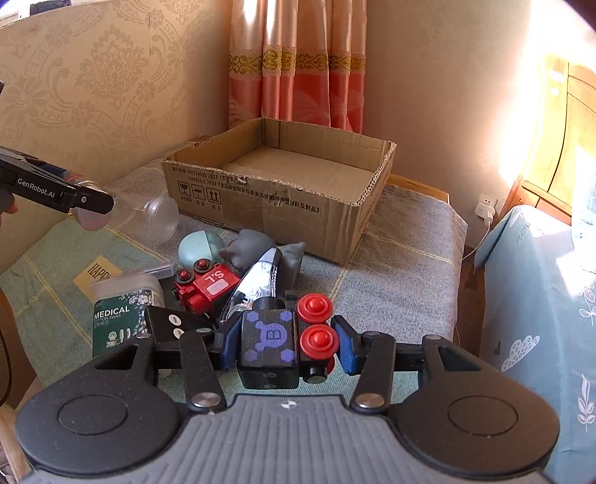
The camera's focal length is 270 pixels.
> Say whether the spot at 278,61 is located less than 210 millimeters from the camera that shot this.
nope
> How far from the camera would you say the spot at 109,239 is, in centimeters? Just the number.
32.2
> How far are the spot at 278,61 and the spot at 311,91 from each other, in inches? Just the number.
7.9
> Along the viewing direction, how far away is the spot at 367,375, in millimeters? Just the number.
67
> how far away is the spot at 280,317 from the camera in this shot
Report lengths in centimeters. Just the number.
12.3
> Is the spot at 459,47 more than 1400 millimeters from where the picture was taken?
nope
